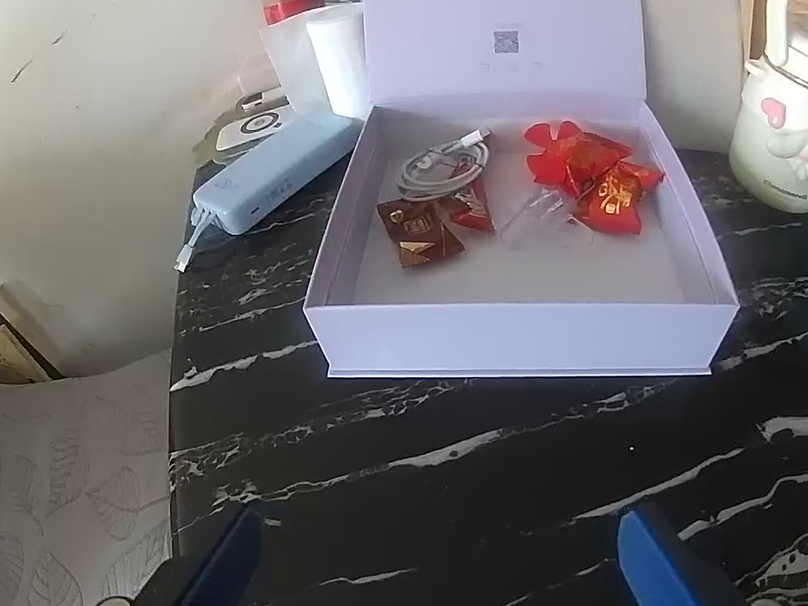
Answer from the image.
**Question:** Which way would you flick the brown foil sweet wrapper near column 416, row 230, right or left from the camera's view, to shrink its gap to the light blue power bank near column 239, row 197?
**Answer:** Left.

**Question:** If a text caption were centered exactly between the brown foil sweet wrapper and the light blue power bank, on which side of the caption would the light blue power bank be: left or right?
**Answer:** Left.

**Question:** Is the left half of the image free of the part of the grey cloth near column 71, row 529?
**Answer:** No.

